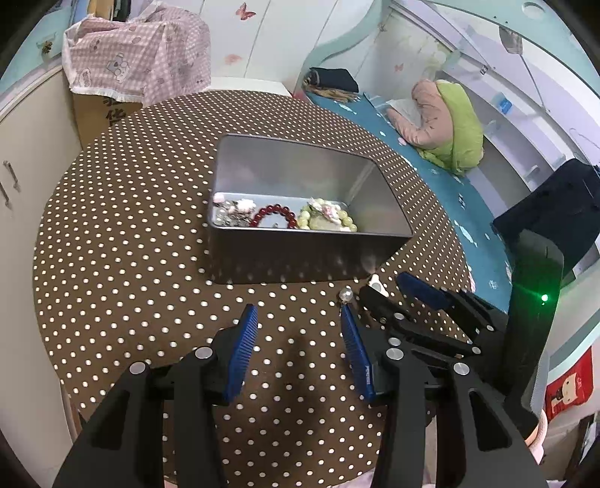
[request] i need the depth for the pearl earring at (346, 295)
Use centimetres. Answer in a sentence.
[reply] Looking through the camera, the pearl earring at (346, 295) is about 18.8cm away.
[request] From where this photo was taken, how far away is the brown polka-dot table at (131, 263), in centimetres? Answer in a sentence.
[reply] In camera coordinates, the brown polka-dot table at (131, 263) has a depth of 15.0cm.
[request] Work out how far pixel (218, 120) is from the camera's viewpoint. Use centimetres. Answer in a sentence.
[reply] The distance between the lens and pixel (218, 120) is 28.6cm.
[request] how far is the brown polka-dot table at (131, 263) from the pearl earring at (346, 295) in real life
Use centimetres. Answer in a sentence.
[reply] Measured in 3D, the distance from the pearl earring at (346, 295) to the brown polka-dot table at (131, 263) is 17.9cm.
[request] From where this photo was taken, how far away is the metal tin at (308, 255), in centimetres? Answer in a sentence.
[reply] Measured from the camera, the metal tin at (308, 255) is 15.3cm away.
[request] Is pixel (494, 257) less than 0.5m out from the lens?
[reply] No.
